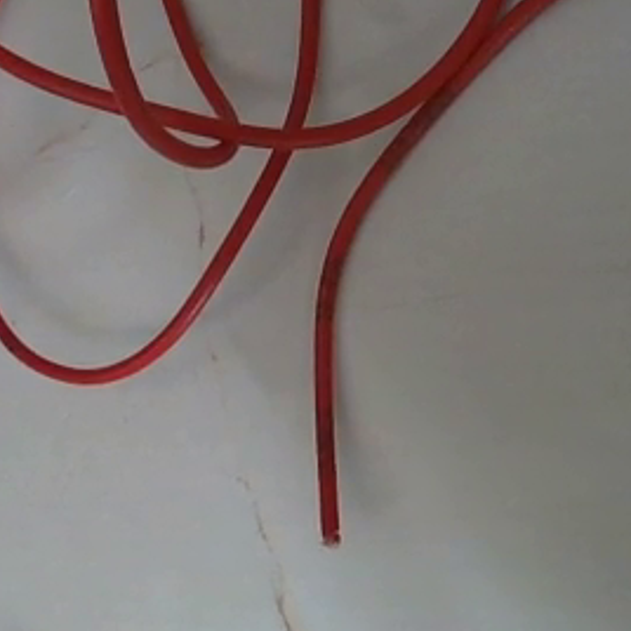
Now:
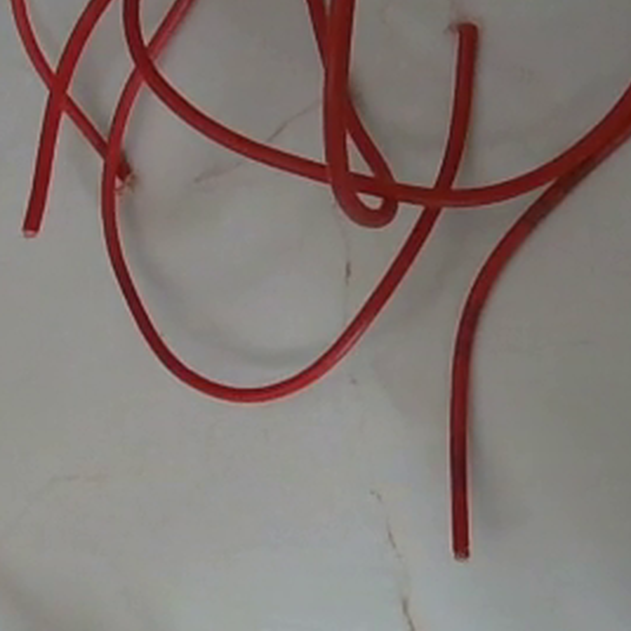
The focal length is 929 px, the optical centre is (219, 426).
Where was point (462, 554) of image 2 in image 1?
[332, 540]
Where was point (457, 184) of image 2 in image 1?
[308, 124]
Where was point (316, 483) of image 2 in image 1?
[179, 473]
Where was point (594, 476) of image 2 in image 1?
[471, 444]
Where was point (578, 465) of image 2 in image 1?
[453, 432]
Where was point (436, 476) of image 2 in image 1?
[305, 456]
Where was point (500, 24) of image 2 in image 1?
out of view
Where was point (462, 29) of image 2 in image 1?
out of view
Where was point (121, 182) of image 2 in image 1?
out of view
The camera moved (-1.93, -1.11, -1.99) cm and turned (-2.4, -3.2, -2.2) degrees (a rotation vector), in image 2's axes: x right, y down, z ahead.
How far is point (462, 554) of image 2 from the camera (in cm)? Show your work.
Match in image 1: (332, 540)
Lens distortion: small
With the camera's turn undone = (332, 540) rotated by (2.4, 3.2, 2.2) degrees = (381, 507)
Parallax in x = 381 − 462 = -81 px
Pixels from centre = 381 − 219 = 162 px
Depth = (focal length × move right − pixels from centre × move ahead) / parallax = (929 × (-1.93) − 162 × (-1.99)) / (-81) = (-1792.97 − (-322.38)) / (-81) = -1470.59 / (-81) = 18.2 cm
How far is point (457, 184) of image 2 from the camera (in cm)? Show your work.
Match in image 1: (308, 124)
Lens distortion: small
With the camera's turn undone = (308, 124) rotated by (2.4, 3.2, 2.2) degrees = (375, 83)
Parallax in y = 83 − 184 = -101 px
Pixels from centre = 83 − 426 = -343 px
Depth = (focal length × move down − pixels from centre × move ahead) / parallax = (929 × (-1.11) − (-343) × (-1.99)) / (-101) = (-1031.19 − 682.57) / (-101) = -1713.76 / (-101) = 17.0 cm
